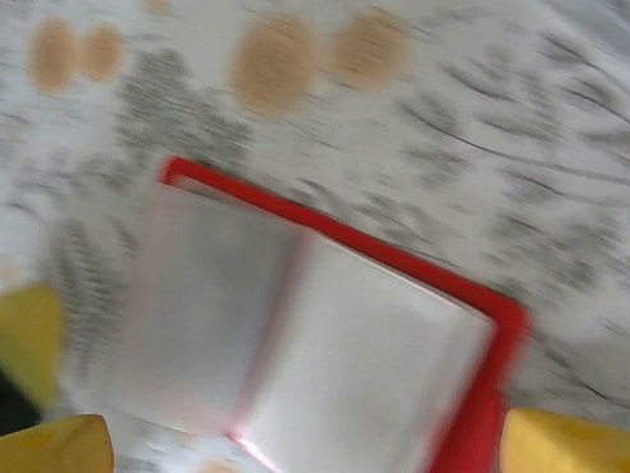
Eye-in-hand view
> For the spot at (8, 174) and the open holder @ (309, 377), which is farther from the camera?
The spot at (8, 174)
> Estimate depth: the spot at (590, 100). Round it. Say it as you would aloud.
Fifteen centimetres
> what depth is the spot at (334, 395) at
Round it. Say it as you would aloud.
Twenty centimetres
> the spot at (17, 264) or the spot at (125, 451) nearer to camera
The spot at (125, 451)
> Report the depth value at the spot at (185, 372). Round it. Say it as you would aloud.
Twenty-two centimetres
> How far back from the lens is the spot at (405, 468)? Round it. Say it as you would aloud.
Eighteen centimetres
